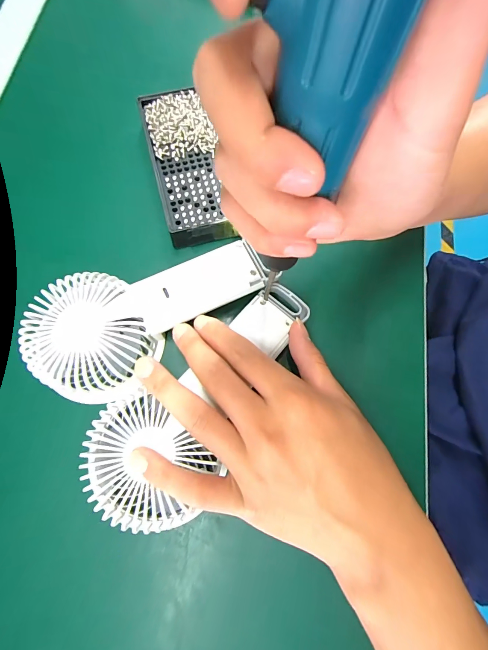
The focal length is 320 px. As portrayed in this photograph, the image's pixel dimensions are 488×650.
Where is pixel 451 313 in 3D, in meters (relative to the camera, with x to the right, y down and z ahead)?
(0.205, -0.012, 0.315)

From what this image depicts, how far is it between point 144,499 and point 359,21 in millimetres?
213

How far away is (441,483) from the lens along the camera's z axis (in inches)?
11.16

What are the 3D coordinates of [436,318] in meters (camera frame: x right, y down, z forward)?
(0.198, -0.006, 0.327)

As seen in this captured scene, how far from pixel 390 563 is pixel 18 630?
27.8cm

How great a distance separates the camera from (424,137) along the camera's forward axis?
0.10 meters

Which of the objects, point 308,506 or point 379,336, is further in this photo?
point 379,336

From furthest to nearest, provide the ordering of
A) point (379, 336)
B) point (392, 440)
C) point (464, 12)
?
point (379, 336)
point (392, 440)
point (464, 12)

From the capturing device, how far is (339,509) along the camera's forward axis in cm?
15.8

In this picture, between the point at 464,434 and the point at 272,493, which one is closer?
the point at 272,493

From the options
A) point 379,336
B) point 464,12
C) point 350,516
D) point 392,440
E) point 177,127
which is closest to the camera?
point 464,12

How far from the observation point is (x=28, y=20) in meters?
0.34

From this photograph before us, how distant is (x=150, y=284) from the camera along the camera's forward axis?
0.22 meters

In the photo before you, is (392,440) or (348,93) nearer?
(348,93)

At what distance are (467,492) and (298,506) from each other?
0.20 m

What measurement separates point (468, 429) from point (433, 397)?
0.04m

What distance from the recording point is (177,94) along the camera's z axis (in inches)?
10.76

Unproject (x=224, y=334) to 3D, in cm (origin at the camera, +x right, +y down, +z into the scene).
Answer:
(-1.3, 0.6, 20.4)

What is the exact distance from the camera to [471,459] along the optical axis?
0.27 m

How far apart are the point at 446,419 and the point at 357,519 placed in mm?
175

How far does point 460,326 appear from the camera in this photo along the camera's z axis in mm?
295

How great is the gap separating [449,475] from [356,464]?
0.592ft

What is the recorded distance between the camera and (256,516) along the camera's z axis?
0.17 m
